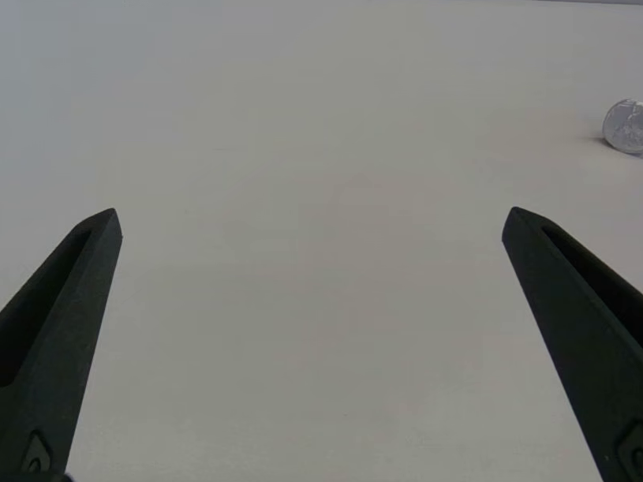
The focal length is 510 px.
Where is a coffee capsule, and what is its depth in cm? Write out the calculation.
Pixel: (636, 124)
Opposite edges: (625, 153), (642, 102)
Span in pixels = √((642 - 625)² + (153 - 102)²) = 54 px
Real span ≈ 3.3 cm
Depth = focal length × real span / span in pixels = 510 × 3.3 / 54 = 31.2 cm
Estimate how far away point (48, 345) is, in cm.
7.9
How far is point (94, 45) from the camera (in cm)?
45.5
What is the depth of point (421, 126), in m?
0.360
